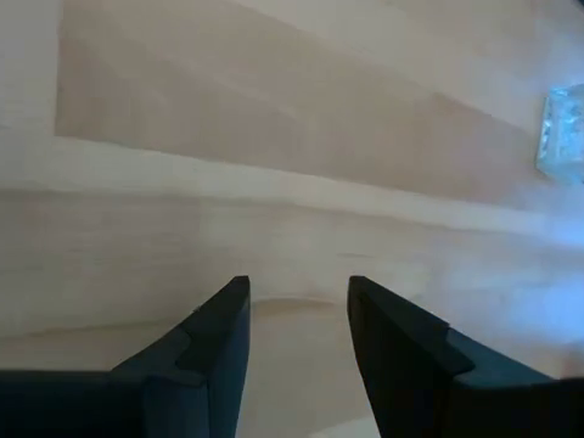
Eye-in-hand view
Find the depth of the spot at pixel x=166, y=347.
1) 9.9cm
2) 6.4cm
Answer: 2
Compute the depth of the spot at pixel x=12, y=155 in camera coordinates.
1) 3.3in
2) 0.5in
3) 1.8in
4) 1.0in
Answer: 1
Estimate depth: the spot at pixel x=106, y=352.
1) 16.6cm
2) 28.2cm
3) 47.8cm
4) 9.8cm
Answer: 4
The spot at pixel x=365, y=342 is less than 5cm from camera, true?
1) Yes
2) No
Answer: 2
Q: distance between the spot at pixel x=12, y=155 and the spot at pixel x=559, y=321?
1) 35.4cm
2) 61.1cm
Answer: 1
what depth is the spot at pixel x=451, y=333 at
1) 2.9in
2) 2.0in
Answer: 1
